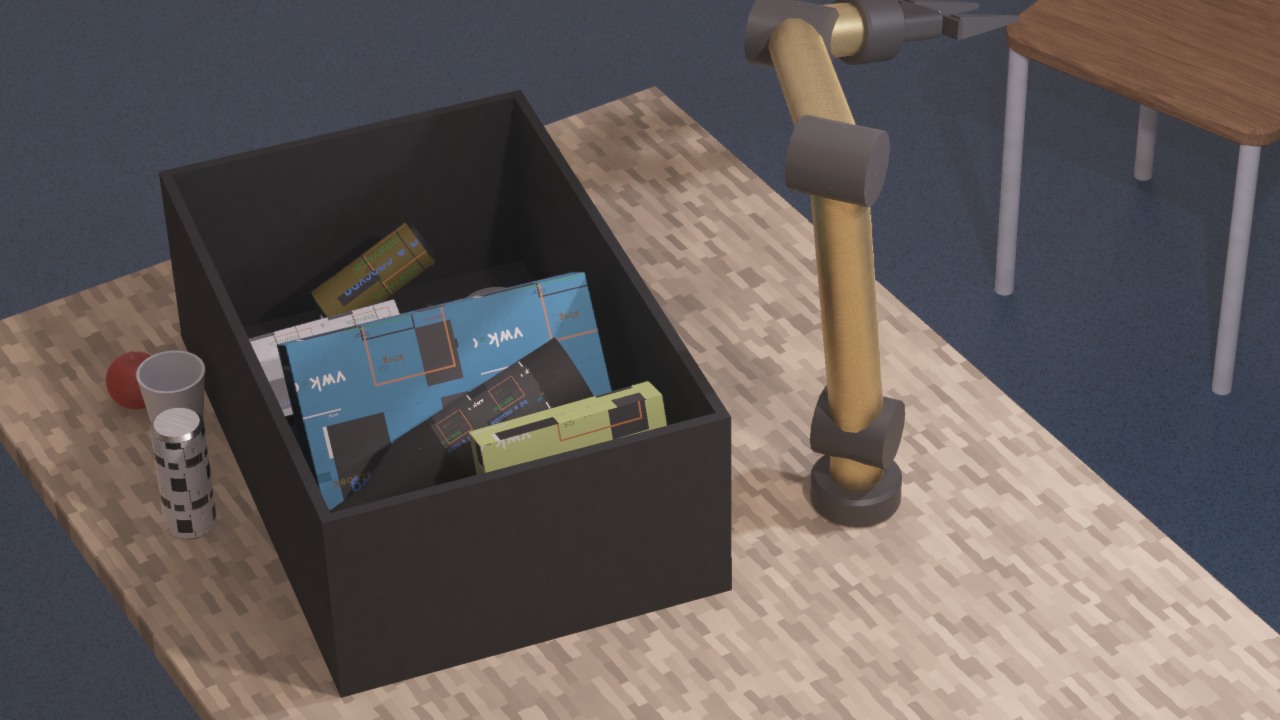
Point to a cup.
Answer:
(172, 382)

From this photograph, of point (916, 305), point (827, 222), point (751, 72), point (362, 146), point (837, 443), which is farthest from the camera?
point (751, 72)

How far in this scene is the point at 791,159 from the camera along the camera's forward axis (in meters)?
2.88

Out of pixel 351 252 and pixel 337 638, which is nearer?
pixel 337 638

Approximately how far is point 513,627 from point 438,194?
0.61 meters

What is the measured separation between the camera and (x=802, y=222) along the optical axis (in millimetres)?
3625

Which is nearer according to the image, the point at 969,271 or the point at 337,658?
the point at 337,658

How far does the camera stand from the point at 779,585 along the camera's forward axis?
3151 millimetres

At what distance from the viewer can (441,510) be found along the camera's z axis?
294.6 cm

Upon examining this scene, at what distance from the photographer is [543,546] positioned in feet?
9.91

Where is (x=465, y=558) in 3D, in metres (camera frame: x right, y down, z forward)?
(-0.163, 0.185, 2.992)

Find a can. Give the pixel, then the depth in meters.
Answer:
(183, 473), 3.163 meters

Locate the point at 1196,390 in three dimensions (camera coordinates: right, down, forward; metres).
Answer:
(0.801, 0.044, 4.616)

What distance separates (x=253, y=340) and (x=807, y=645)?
2.210 ft

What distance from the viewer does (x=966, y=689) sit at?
3031mm

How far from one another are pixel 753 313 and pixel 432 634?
64.1cm

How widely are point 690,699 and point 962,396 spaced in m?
0.53

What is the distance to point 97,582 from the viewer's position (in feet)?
14.24

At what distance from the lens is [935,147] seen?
510.9 centimetres
